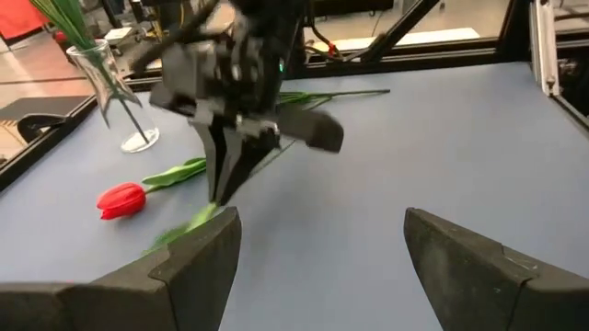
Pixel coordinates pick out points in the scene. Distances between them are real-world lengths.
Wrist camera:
> need distance the spot at pixel (x=302, y=169) to the spot at pixel (x=26, y=234)
About 316 mm.
> What is the depth value of the spot at pixel (x=333, y=238)?
About 271 mm.
> Determine whether the spot at pixel (x=559, y=208) is positioned farther from the camera than the spot at pixel (x=26, y=234). Answer yes or no.
No.
> The spot at pixel (x=571, y=18) closer than 900 mm to the lens? Answer yes or no.
Yes.
> Find the distance between the spot at pixel (x=302, y=169) and the camera.
About 349 mm.
